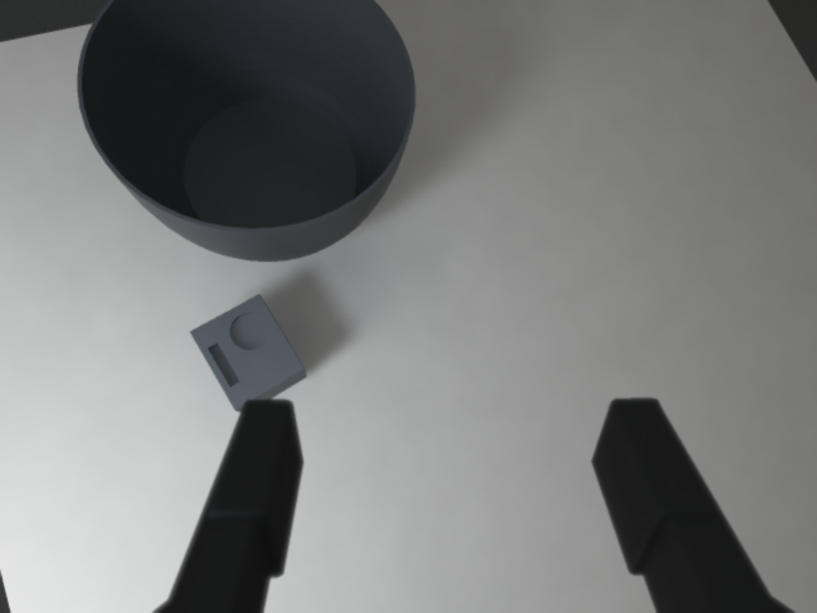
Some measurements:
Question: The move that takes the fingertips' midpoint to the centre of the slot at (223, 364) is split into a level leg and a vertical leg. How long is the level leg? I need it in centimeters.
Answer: 12.3

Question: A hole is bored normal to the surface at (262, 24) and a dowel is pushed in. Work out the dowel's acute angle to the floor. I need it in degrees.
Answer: 11

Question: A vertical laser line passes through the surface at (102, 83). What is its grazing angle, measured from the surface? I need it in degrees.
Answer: 2

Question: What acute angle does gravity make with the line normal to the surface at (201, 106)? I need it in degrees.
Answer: 60

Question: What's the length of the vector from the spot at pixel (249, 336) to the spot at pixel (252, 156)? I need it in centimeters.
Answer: 20.3

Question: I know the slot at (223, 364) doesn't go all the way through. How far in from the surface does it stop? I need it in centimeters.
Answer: 0.6

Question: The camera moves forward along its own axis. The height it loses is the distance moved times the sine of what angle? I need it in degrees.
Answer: 73

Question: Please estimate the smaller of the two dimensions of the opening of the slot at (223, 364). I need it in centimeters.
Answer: 0.8

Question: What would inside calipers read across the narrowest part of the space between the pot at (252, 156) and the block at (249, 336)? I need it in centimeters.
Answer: 2.8

